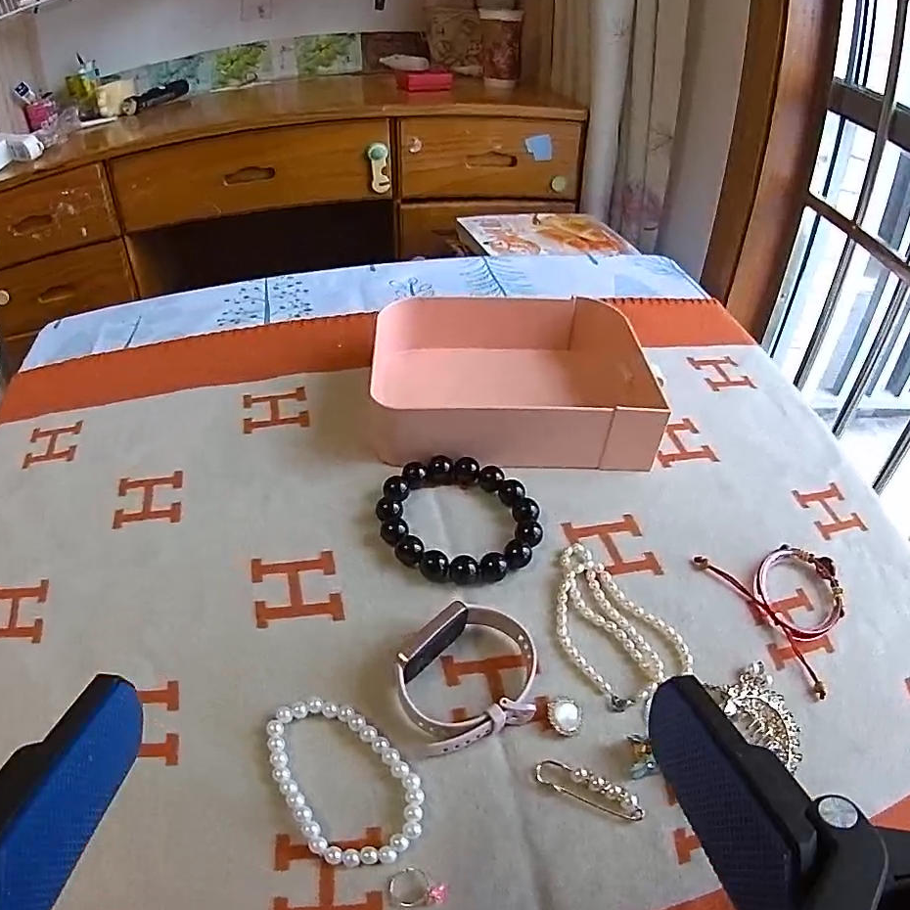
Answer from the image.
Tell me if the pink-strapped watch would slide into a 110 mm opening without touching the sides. Yes.
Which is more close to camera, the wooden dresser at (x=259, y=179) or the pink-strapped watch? The pink-strapped watch.
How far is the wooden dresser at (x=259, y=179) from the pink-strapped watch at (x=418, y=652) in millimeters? Around 926 mm.
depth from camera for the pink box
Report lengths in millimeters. Around 415 mm.
